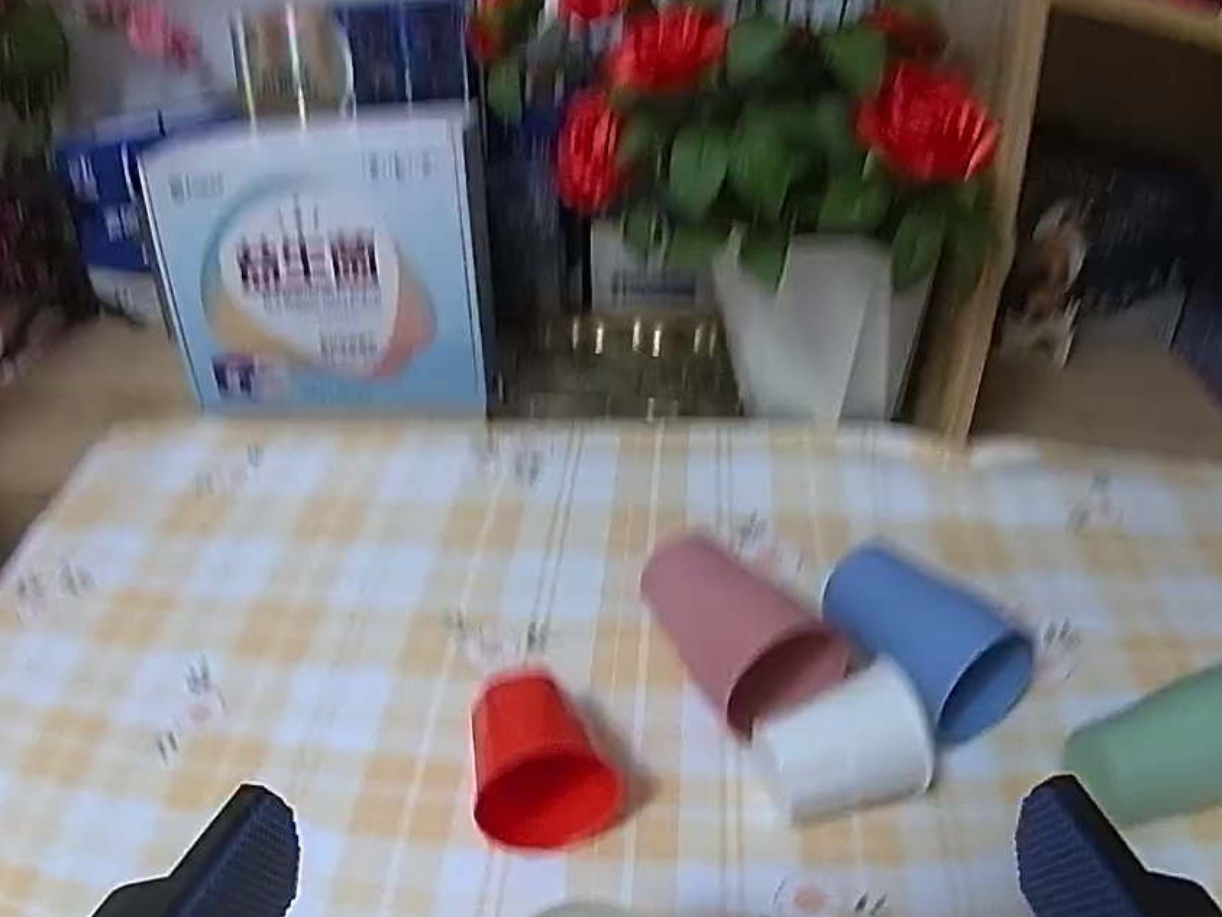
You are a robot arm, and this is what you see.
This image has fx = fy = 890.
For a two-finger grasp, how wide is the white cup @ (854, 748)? 7.7 centimeters
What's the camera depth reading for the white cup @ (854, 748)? 37.2 centimeters
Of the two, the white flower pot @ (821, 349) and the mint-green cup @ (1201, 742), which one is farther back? The white flower pot
